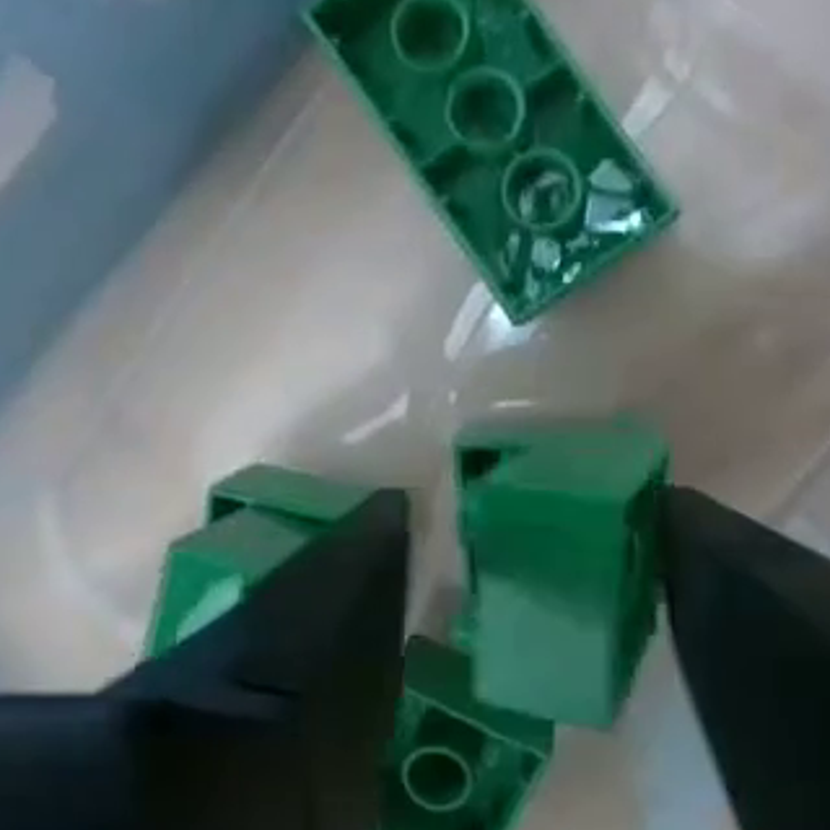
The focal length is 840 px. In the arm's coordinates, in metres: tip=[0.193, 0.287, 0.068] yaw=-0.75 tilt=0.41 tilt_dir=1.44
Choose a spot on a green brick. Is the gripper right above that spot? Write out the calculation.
Green brick: at (530, 169)
Spot straight below the gripper: (536, 525)
Gap right in the image ≈ -0.004 m
Gap up in the image ≈ 0.053 m
Image right, in the arm's axes = (cos(yaw), sin(yaw)) = (cos(-0.75), sin(-0.75)) = (0.732, -0.682)
Image up, in the arm's axes = (-sin(yaw), cos(yaw)) = (0.682, 0.732)
Move = gap right × image right + gap up × image up = -0.004 × (0.732, -0.682) + 0.053 × (0.682, 0.732) = (0.033, 0.042) m
Goal = tip + move = (0.193, 0.287) + (0.033, 0.042) = (0.226, 0.329) m
Distance to move = √(0.033² + 0.042²) = 0.053 m
Lined up (within 0.02 m)? 0.053 ≥ 0.02, so no
